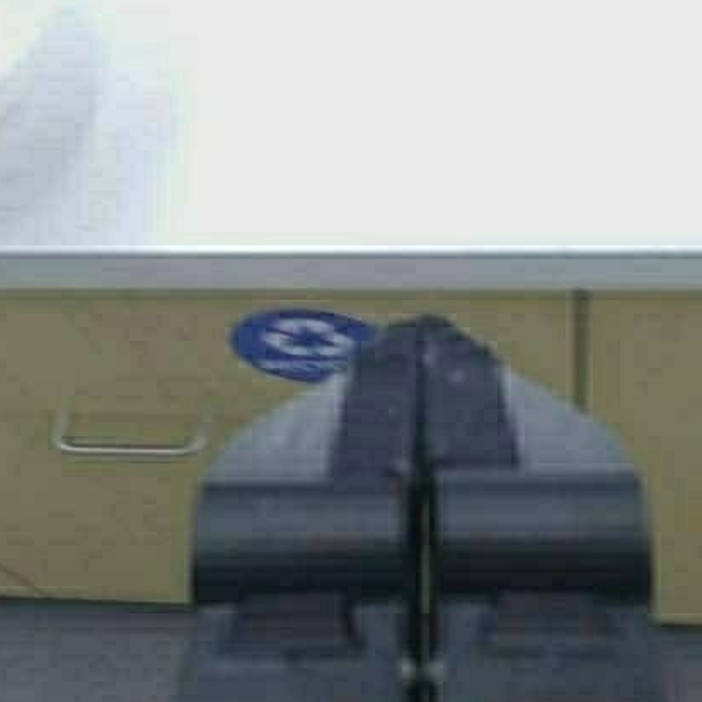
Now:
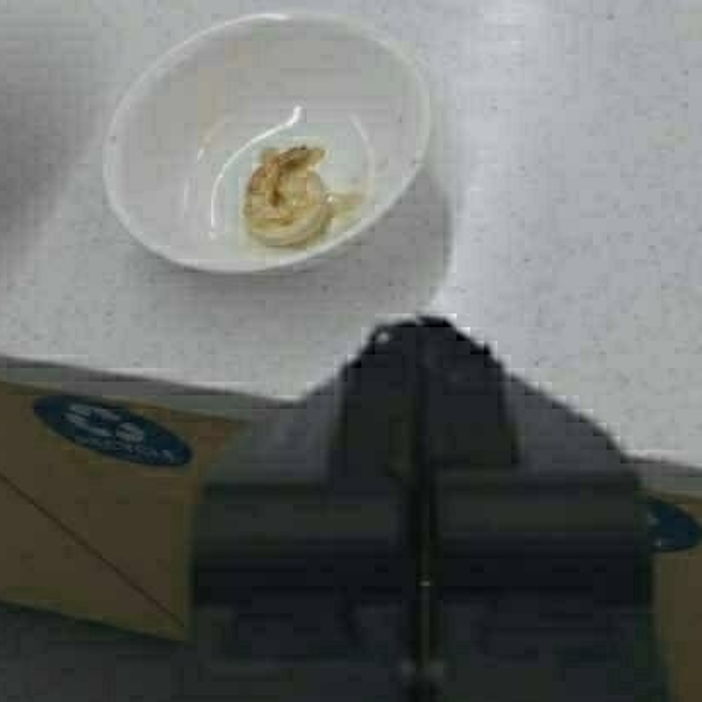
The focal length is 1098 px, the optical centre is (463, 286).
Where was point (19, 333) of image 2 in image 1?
out of view
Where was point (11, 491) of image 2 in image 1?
out of view
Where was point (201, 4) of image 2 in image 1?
out of view
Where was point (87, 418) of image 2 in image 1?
out of view
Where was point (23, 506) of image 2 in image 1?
out of view
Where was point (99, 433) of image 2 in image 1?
out of view
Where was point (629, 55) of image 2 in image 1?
out of view
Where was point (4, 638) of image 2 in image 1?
out of view
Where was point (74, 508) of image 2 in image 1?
out of view
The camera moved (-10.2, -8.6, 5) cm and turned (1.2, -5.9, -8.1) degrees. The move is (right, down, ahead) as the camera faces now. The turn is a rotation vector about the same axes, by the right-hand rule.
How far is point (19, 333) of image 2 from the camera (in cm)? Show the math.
In image 1: out of view, so can't triangulate
Estimated depth ≈ 47.3 cm
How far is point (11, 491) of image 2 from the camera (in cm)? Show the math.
In image 1: out of view, so can't triangulate
Estimated depth ≈ 75.7 cm
